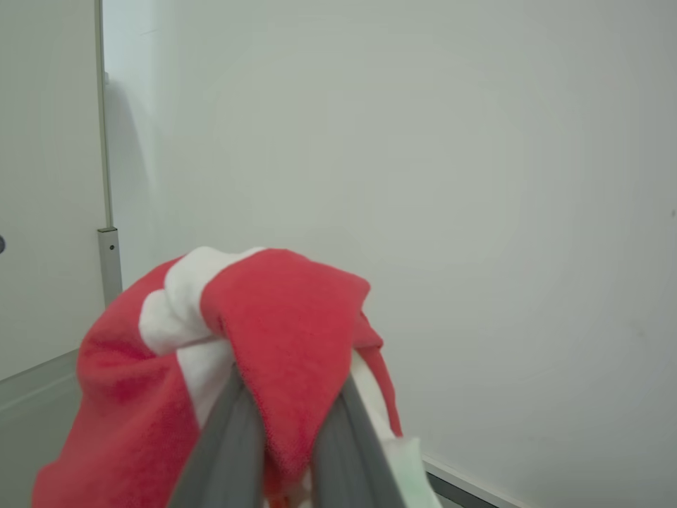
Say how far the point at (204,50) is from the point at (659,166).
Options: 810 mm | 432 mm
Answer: 810 mm
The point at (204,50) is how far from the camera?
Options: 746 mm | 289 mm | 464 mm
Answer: 746 mm
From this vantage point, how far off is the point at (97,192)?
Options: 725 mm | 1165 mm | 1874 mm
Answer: 725 mm
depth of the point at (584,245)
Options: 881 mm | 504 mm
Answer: 504 mm
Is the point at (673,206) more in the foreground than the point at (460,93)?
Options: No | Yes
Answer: Yes
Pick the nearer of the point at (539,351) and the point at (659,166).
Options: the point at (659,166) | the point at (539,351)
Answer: the point at (659,166)
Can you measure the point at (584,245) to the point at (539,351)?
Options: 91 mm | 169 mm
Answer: 169 mm
